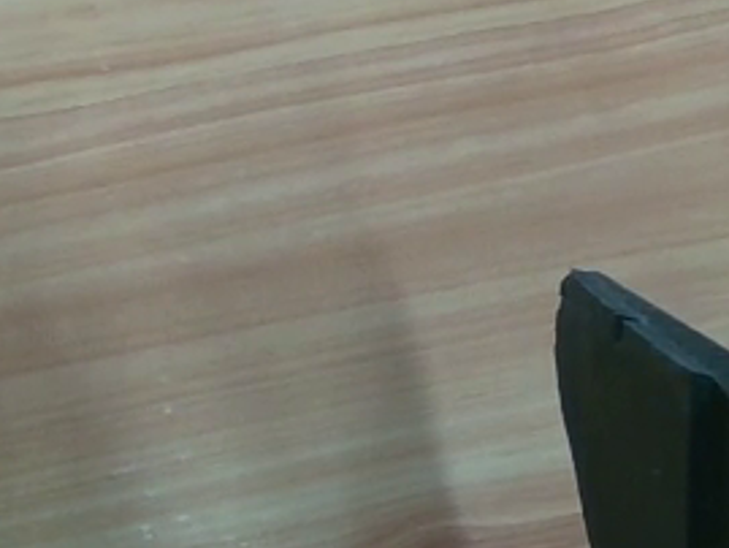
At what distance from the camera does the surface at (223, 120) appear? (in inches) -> Roughly 8.3 inches.
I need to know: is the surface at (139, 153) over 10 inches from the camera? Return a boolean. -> False
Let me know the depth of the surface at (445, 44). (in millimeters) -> It's about 226 millimeters away.
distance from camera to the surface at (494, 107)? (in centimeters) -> Roughly 22.4 centimeters from the viewpoint.
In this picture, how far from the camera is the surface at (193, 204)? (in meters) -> The surface at (193, 204) sits about 0.204 meters away.
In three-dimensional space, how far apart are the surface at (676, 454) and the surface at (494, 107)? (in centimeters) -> I'd say 12.3 centimeters.
